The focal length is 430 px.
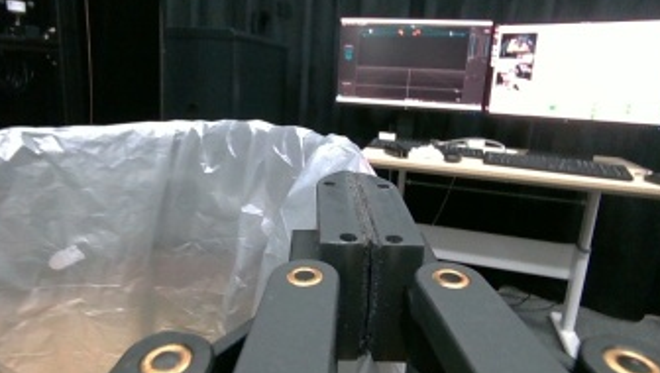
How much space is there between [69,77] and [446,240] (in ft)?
5.024

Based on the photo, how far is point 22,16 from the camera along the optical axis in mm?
1170

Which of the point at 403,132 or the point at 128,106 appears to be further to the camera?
the point at 403,132

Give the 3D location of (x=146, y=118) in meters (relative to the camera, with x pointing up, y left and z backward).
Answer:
(0.225, 0.609, -1.387)

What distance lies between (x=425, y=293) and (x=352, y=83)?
178.8 centimetres

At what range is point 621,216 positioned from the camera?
182.4cm

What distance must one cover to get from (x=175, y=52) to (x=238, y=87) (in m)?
0.258

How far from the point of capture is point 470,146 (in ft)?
5.708

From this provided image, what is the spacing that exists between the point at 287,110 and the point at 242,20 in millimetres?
511

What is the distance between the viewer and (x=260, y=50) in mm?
1711

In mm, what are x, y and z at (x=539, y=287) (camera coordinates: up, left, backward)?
(-469, -970, -2018)

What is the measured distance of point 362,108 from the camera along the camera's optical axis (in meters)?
2.052

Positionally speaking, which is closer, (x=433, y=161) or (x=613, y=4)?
(x=433, y=161)

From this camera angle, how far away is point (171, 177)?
0.698ft

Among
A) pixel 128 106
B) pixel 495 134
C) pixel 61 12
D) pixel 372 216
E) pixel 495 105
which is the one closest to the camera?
pixel 372 216

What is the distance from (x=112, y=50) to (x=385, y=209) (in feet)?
4.939

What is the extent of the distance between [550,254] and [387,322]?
1886 millimetres

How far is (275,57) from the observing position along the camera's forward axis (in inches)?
74.20

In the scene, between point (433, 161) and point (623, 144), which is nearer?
point (433, 161)

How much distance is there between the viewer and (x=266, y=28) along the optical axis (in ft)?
6.919

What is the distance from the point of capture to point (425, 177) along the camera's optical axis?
1936 millimetres

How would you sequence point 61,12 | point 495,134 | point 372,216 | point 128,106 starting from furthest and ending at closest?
point 495,134, point 128,106, point 61,12, point 372,216

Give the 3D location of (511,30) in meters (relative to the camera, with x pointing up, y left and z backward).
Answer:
(0.591, -0.685, -1.617)
